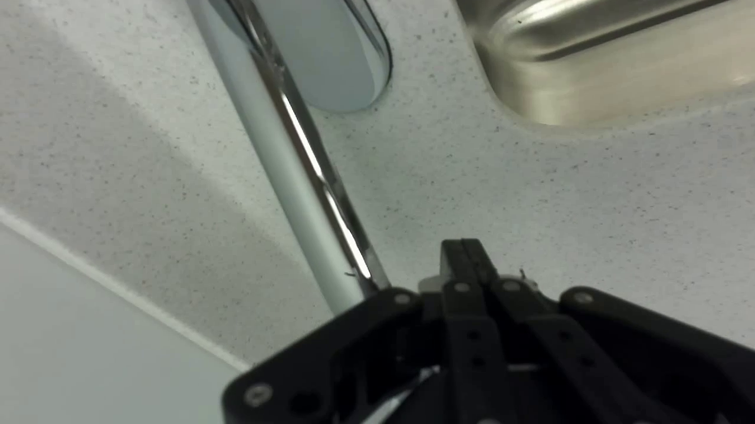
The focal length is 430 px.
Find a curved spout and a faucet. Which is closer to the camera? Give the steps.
Curved spout: pixel (276, 119), depth ≈ 13.5 cm
Faucet: pixel (297, 50), depth ≈ 21.4 cm
Comparison: 13.5 < 21.4
Answer: curved spout
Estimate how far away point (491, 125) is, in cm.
23.2
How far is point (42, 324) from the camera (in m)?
0.226
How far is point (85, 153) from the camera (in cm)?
24.4
